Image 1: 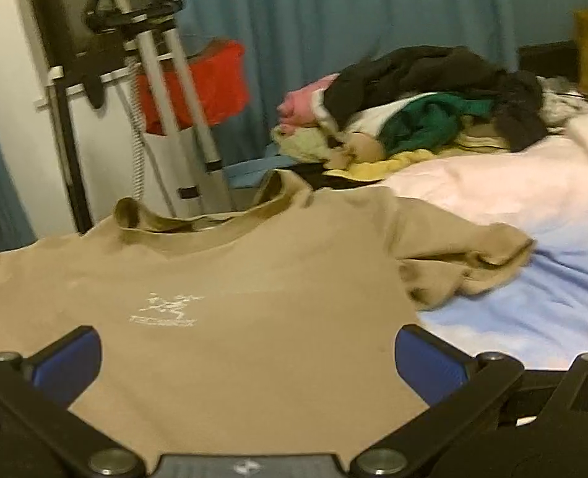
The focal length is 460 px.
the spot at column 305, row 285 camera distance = 38 cm
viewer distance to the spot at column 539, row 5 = 127 cm
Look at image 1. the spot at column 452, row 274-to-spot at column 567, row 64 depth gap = 96 cm
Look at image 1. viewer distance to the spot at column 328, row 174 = 106 cm
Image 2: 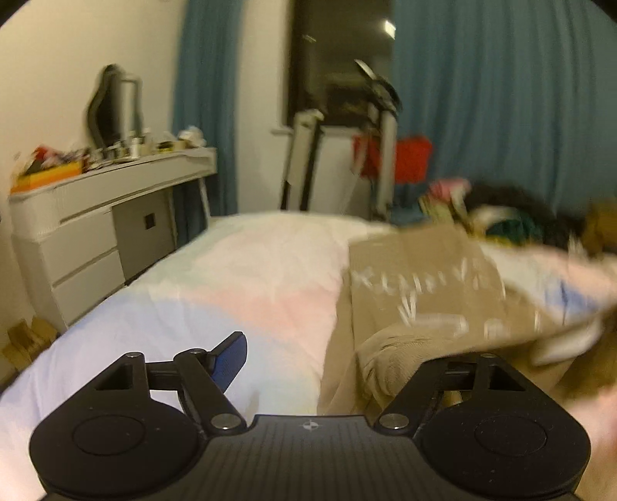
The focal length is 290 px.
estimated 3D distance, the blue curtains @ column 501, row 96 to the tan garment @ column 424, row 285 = 148 cm
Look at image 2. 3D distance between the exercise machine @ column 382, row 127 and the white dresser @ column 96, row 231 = 110 cm
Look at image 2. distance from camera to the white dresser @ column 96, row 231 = 82 cm
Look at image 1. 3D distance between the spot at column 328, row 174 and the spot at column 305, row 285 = 71 cm
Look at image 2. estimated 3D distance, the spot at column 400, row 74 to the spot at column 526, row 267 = 119 cm
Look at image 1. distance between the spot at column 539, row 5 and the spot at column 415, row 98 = 78 cm
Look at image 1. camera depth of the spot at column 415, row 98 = 102 cm
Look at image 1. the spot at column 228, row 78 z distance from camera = 109 cm
